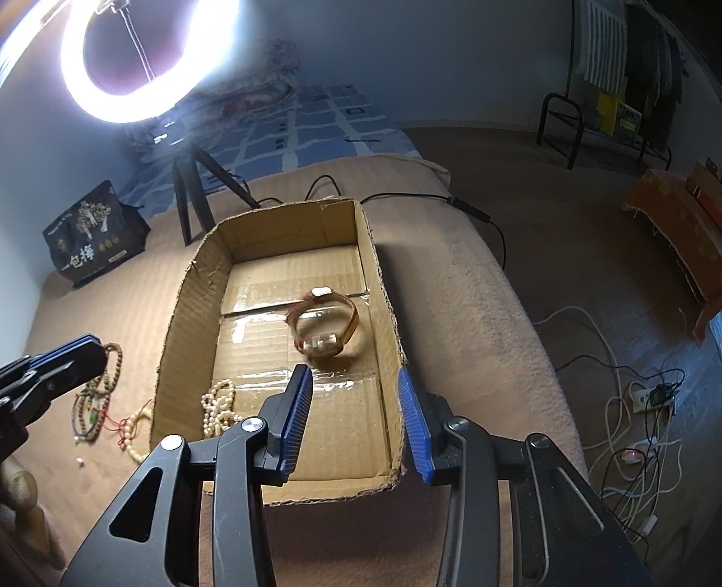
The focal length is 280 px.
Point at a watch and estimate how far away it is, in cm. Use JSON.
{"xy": [319, 345], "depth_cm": 21.9}
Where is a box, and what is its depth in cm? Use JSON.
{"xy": [256, 263], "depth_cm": 30.7}
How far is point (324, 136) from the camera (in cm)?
59.3
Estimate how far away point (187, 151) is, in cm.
25.0
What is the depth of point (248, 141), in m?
0.669
